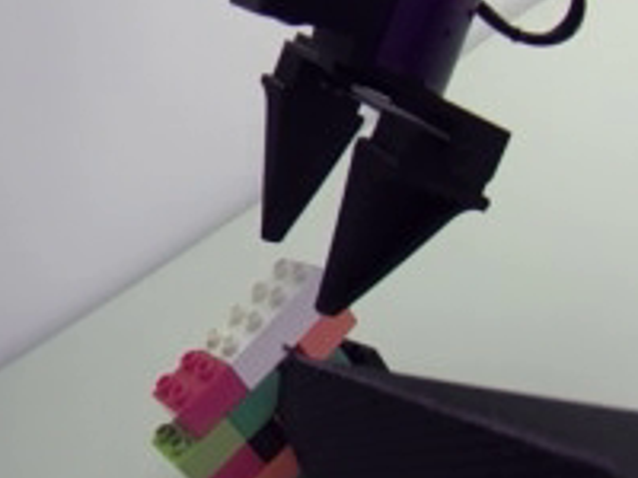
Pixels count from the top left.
Taking depth into account, the spot at pixel (339, 141) and the spot at pixel (161, 148) are 43 cm apart.
The camera is separated from the spot at pixel (161, 148) by 74 cm.
The estimated distance from the spot at pixel (553, 313) to the spot at pixel (416, 36) is 21 cm.
Weighing the spot at pixel (177, 23) against the spot at pixel (339, 141) for camera distance, the nearer is the spot at pixel (339, 141).
Out of the spot at pixel (553, 313) and the spot at pixel (416, 36), closest to the camera is the spot at pixel (416, 36).
